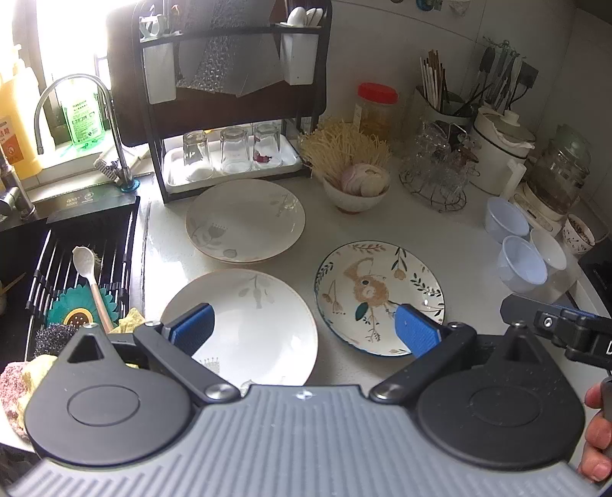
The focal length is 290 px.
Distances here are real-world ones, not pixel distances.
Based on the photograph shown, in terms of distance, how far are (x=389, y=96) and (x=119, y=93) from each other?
550 millimetres

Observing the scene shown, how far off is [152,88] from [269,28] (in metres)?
0.195

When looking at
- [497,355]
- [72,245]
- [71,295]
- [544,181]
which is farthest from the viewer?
[544,181]

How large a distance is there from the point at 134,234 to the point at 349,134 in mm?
418

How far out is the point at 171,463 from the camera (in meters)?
0.035

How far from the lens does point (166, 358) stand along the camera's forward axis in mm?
71

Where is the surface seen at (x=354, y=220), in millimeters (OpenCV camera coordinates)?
(85, -34, 503)

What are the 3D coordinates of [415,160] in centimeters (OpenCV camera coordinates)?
(21.3, -15.5, 51.9)

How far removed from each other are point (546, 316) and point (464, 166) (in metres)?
0.423

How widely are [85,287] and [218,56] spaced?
18.43 inches

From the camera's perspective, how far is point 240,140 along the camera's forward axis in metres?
0.526

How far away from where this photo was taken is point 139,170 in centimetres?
54.8

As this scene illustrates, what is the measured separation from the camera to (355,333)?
13.78 inches

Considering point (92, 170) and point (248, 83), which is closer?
point (248, 83)

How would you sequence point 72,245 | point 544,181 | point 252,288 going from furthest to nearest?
point 544,181 > point 72,245 > point 252,288

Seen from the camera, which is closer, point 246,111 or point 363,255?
point 363,255

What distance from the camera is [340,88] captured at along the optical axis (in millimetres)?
600

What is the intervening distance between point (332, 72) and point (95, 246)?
0.635 m

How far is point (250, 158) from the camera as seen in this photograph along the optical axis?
0.564m

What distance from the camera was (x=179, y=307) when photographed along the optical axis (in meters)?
0.322

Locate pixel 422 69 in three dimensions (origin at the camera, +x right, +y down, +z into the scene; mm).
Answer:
(274, -401, 550)

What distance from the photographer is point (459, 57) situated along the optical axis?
0.601 m

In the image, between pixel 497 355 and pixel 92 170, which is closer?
pixel 497 355
